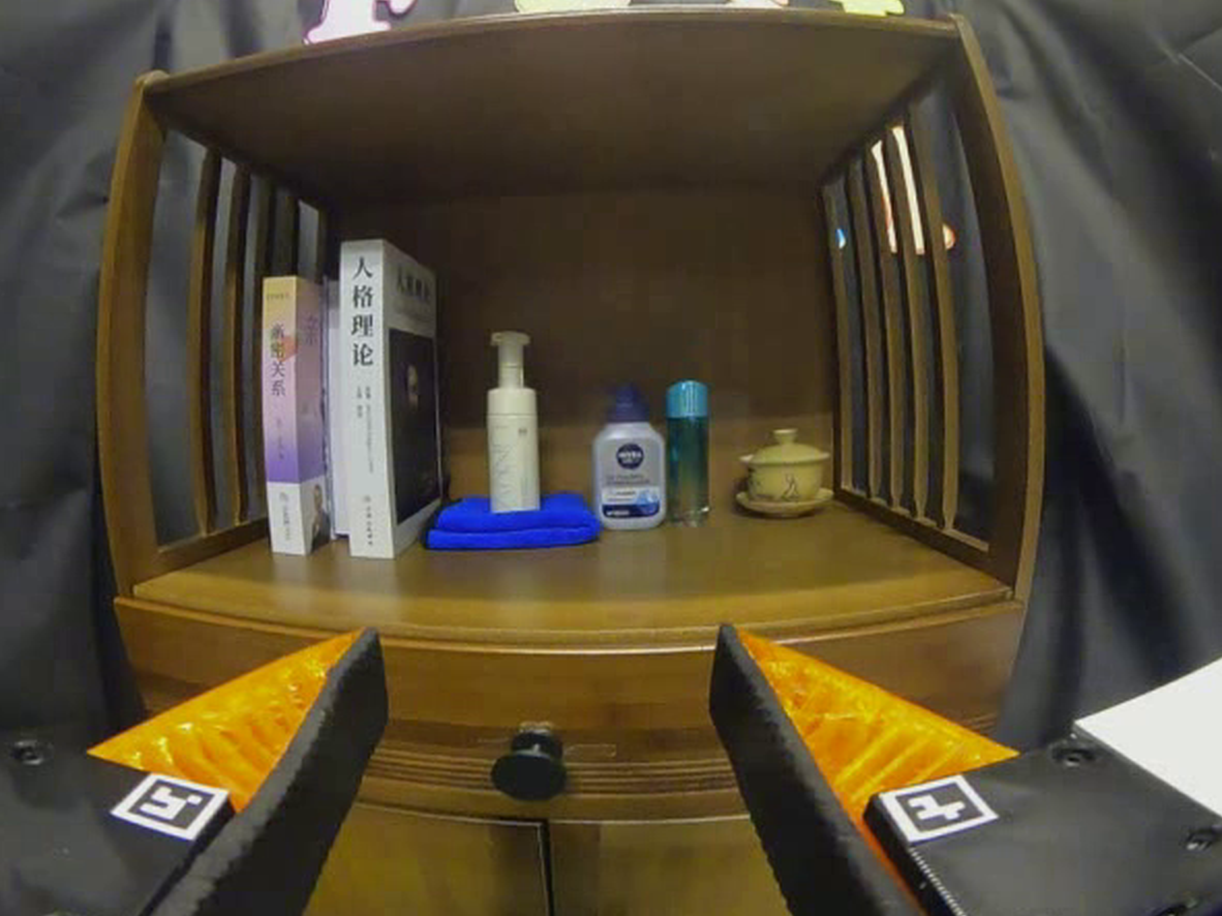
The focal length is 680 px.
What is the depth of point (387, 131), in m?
0.494
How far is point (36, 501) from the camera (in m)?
0.709
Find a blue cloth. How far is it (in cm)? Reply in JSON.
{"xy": [472, 528], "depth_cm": 51.0}
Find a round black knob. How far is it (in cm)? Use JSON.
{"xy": [526, 772], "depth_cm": 26.6}
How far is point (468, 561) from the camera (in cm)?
47.2
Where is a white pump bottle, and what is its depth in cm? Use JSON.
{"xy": [509, 404], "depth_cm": 57.7}
